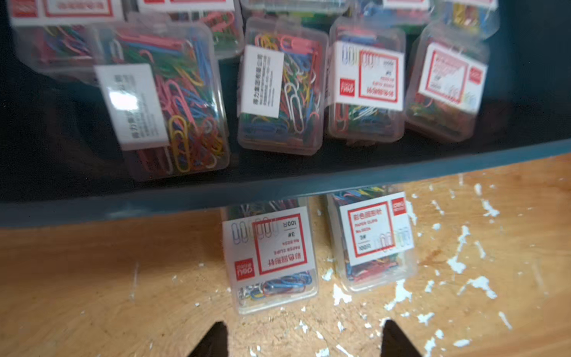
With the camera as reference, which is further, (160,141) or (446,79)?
(446,79)

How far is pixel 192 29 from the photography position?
5.36 inches

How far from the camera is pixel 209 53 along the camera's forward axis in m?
0.137

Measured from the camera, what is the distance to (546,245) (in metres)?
0.216

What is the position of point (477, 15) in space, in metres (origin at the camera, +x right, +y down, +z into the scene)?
(0.143, -0.114, 0.186)

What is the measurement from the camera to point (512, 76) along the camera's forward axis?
205 mm

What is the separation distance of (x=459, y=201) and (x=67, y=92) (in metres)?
0.277

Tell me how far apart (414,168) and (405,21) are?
11.3 cm

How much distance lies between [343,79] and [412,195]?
3.99 inches

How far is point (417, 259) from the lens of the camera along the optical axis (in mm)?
191

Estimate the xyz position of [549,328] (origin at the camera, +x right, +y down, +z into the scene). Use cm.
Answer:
(23.9, 12.7, 20.9)

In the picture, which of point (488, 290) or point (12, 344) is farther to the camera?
point (488, 290)

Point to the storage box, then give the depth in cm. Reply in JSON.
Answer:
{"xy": [289, 190], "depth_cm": 10.3}

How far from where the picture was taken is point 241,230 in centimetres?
14.5

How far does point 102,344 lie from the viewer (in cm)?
15.2

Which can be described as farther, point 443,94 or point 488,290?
point 488,290

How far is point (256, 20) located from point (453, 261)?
21.8cm

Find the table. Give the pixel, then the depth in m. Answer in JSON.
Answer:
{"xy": [52, 305], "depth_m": 0.149}

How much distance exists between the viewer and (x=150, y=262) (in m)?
0.160
